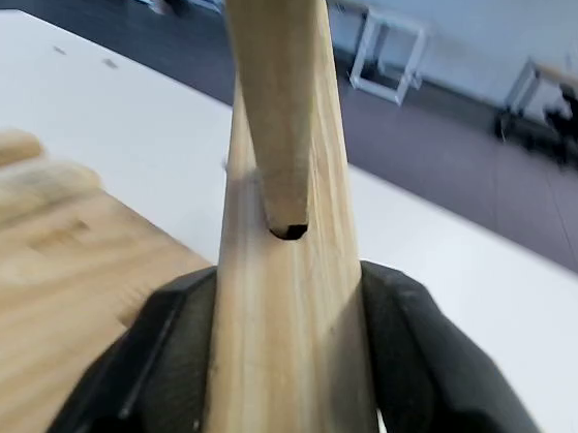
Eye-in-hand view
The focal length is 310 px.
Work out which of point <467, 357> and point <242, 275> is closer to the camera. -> point <467, 357>
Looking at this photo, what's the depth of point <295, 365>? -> Roughly 7.3 cm.
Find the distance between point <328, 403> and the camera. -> That's 6.9 cm.
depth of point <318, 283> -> Depth: 8.5 cm.
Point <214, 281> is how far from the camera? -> It's roughly 8.6 cm from the lens.
